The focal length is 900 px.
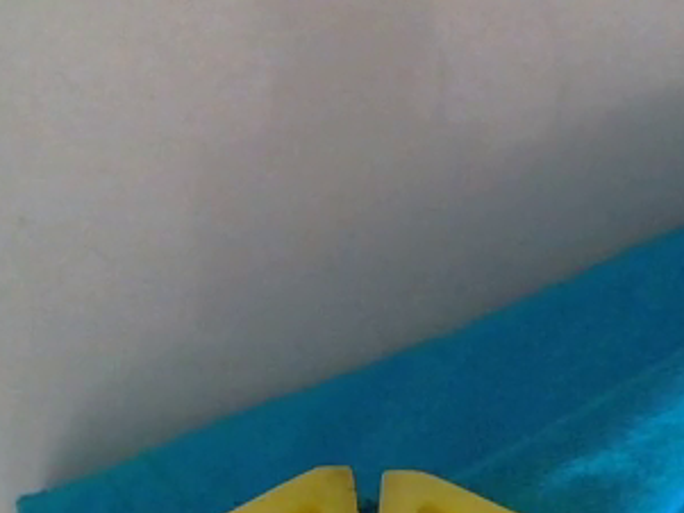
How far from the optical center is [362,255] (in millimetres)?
158

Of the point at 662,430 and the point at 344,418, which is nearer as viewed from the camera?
the point at 662,430

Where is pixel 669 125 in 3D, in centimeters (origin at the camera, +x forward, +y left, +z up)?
(15.2, -5.7, 2.3)

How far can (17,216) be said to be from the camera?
0.512ft

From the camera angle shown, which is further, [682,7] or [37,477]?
[37,477]

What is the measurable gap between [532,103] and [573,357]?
4.4 cm

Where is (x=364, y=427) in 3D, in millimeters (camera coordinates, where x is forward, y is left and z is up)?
(158, -4, -30)

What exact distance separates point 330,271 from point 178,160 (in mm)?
33

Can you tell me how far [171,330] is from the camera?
16.2 cm

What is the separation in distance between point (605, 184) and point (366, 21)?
5.0 cm

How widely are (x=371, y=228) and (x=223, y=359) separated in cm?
3.6

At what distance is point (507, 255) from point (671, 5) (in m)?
0.051

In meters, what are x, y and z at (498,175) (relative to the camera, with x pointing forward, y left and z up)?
(0.154, -0.027, 0.014)

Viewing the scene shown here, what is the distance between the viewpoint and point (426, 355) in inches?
6.31

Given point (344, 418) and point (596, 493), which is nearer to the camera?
point (596, 493)

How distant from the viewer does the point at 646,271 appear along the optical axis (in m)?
0.155

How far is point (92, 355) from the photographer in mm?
163

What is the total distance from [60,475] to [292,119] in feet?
0.261

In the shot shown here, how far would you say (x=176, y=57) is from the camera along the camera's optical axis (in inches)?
5.87

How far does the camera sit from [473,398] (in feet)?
0.511

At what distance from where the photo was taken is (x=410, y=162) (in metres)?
0.154
